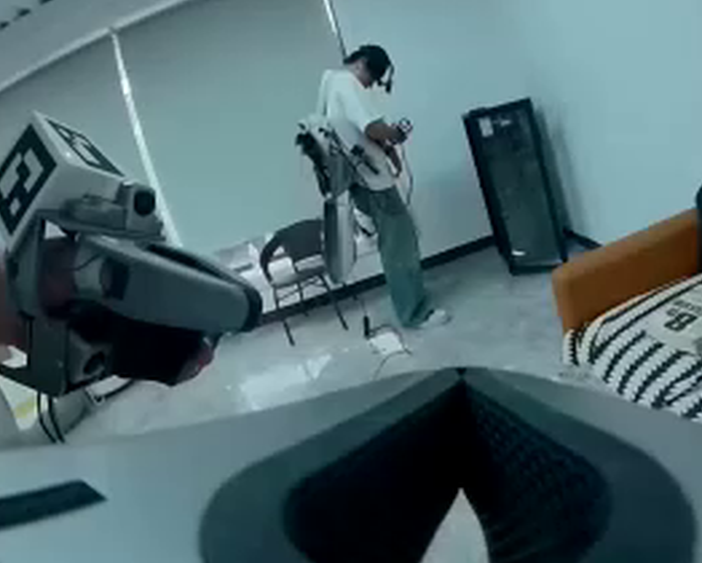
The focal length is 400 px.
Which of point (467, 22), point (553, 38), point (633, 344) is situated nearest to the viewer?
point (633, 344)

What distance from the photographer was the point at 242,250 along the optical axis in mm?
3275

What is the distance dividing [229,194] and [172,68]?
1.069m

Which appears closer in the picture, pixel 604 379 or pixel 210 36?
pixel 604 379

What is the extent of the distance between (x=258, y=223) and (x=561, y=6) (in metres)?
2.567

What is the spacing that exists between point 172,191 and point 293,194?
0.980 m

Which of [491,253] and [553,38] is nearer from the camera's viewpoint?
[553,38]

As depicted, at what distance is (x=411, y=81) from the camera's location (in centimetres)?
263.2

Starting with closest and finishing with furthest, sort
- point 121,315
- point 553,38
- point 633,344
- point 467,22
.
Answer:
point 121,315, point 633,344, point 553,38, point 467,22

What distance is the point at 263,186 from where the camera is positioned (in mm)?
3093

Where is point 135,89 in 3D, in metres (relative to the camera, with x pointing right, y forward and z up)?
(-1.781, 2.973, 1.388)

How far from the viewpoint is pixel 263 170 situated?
10.014 ft

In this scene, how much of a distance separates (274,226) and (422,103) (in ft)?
4.757

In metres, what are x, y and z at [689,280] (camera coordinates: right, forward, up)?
(1.032, 0.989, -0.051)

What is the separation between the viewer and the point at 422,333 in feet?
7.422

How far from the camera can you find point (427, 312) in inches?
94.80

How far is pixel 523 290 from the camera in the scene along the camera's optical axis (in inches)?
86.35

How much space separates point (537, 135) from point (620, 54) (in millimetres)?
818

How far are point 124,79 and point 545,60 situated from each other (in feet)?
10.296

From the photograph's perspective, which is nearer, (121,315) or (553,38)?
(121,315)

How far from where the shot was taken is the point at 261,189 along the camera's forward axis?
3.102 meters

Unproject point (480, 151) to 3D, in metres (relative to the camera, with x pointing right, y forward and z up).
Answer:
(0.750, 2.222, 0.759)

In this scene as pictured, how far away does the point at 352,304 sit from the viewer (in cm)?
296.4
